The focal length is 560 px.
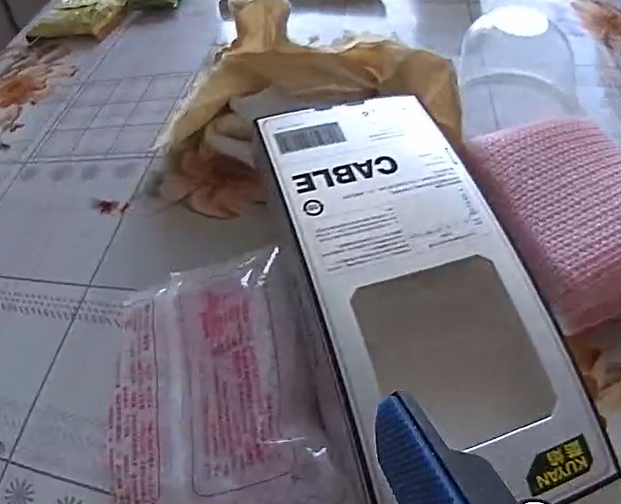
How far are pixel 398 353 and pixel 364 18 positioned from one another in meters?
0.310

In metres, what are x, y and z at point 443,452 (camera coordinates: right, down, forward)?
(0.025, 0.035, 0.093)

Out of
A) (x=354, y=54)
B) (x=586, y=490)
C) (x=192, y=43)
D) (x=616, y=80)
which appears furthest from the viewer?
(x=192, y=43)

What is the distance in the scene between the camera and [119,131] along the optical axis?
0.353 meters

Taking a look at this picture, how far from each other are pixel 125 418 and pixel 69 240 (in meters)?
0.126

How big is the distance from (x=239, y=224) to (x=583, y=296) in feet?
0.547

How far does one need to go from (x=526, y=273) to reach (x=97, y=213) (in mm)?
228

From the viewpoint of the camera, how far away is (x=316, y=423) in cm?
19.1

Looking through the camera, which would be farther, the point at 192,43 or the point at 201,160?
the point at 192,43

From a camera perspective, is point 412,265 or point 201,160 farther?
point 201,160

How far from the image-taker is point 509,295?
194 millimetres

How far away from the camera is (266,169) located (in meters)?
0.236

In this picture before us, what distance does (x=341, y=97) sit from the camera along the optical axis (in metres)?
0.272

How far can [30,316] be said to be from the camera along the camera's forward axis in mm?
258

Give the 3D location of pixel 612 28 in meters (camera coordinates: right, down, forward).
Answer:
(0.246, -0.170, 0.368)

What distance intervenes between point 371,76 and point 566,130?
102 millimetres

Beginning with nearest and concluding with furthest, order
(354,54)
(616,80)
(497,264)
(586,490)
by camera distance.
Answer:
(586,490), (497,264), (354,54), (616,80)

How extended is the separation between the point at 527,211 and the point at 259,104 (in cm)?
14.3

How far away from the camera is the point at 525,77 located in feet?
1.097

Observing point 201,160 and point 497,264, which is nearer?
point 497,264

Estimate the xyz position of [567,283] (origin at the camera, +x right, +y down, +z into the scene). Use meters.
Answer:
(0.098, 0.011, 0.196)

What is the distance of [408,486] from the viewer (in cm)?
9.6

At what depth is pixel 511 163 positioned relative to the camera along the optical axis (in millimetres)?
243
